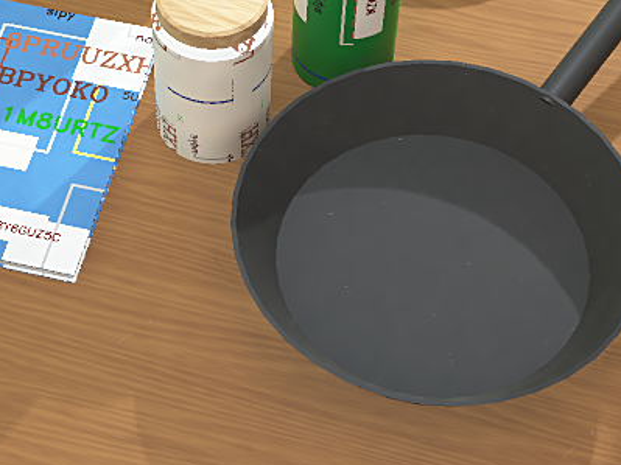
| the book near (x=14, y=139) depth from viewpoint (cm) | 105.2 |
| camera range to point (x=316, y=47) (cm) | 105.6 |
| measured depth of point (x=277, y=103) (cm) | 108.8 |
| depth at point (x=388, y=89) (cm) | 105.7 |
| distance from camera to point (x=70, y=201) (cm) | 102.8 |
